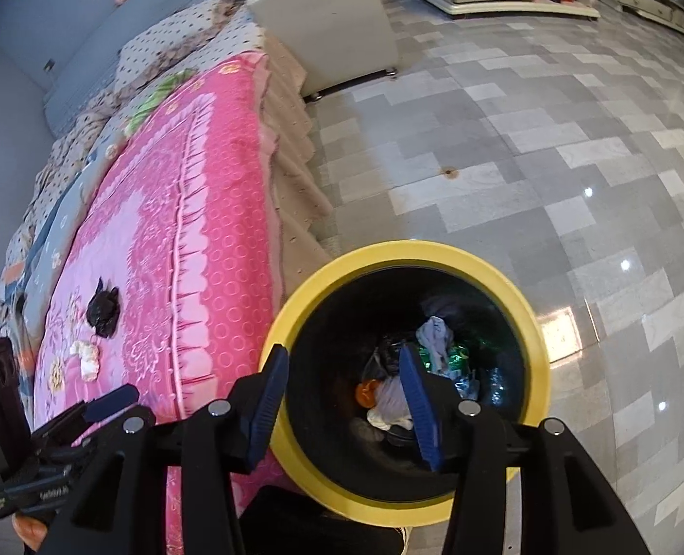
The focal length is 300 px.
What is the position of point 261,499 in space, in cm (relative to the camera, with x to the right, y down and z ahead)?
(-7.3, 20.1, 20.8)

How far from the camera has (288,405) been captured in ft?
0.92

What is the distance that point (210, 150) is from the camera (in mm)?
386

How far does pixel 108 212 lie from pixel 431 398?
73.1cm

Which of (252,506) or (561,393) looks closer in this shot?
(252,506)

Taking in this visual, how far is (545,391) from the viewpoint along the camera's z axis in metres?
0.20

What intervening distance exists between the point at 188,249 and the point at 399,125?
2.937 ft

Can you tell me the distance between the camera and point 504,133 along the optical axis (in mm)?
807

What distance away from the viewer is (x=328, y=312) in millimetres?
321

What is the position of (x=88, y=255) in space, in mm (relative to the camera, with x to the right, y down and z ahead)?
(-575, -47, 493)

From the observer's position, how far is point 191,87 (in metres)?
0.55

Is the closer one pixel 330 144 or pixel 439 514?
pixel 439 514

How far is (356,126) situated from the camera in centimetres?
101.6

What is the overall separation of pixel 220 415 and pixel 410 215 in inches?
31.60

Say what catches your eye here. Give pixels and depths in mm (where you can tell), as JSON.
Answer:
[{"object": "black crumpled wad", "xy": [105, 312], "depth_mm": 325}, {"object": "pale cloth", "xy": [436, 338], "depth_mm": 406}, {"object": "orange scrap", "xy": [366, 392], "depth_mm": 452}, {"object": "green wrapper", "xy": [455, 353], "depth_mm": 400}, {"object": "white crumpled scrap", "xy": [87, 355]}, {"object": "white bedside cabinet", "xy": [324, 23], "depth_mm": 810}]

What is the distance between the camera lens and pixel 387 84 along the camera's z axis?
3.487 ft

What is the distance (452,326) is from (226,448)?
0.38 metres

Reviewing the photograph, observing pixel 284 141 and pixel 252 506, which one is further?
pixel 284 141
